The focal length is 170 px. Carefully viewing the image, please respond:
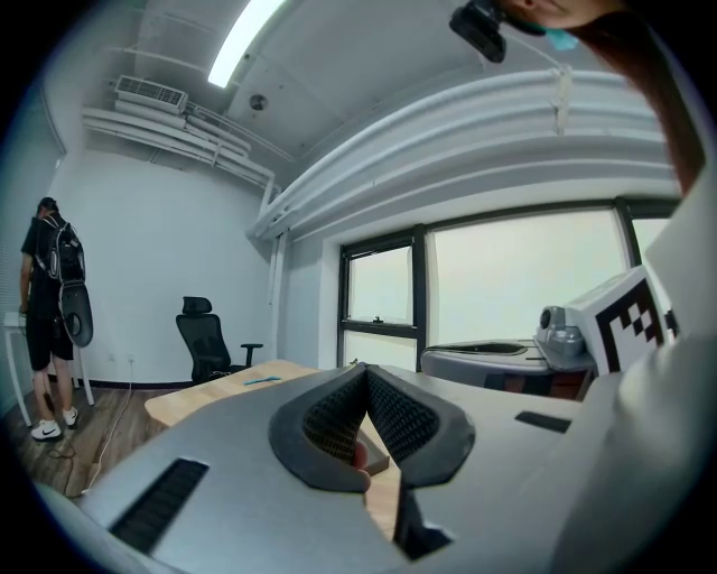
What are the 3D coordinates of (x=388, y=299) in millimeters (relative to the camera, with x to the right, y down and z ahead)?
(251, 133, 1532)

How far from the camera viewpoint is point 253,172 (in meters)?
1.69

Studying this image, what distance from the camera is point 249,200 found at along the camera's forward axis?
6.470ft

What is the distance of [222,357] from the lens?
130.8cm

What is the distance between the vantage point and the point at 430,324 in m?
1.26

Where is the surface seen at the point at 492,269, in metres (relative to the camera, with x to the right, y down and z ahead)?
(0.956, -0.115, 1.045)

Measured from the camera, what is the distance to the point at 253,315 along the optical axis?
2010 millimetres

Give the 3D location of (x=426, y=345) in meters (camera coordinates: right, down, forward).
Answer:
(0.494, 0.456, 1.188)

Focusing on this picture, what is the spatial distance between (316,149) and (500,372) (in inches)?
99.90

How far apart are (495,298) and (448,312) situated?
362 mm

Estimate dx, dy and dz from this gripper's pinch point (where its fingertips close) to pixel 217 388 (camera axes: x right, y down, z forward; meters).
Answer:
(-0.585, 0.364, 0.388)

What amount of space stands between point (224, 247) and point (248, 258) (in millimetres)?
337

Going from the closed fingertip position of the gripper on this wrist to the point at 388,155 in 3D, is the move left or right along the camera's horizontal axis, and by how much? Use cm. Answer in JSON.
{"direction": "right", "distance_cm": 15.9}

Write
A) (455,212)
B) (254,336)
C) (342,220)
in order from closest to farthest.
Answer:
(455,212)
(342,220)
(254,336)

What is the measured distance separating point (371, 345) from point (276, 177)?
2573 mm

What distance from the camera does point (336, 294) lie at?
179.6 cm

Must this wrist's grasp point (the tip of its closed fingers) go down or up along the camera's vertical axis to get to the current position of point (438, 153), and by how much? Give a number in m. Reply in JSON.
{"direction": "up", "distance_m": 0.832}

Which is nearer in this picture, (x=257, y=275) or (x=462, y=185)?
(x=462, y=185)

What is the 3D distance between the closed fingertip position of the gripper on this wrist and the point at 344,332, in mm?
1736

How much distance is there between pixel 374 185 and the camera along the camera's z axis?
3.752 feet

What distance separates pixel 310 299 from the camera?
1723 mm

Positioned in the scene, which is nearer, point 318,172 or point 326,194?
point 318,172

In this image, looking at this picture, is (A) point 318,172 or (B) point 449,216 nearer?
(A) point 318,172

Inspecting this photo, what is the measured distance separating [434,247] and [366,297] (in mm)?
790

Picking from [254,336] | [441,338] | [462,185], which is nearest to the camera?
[462,185]

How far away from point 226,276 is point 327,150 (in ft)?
6.46

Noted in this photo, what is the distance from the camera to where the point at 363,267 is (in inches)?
68.59
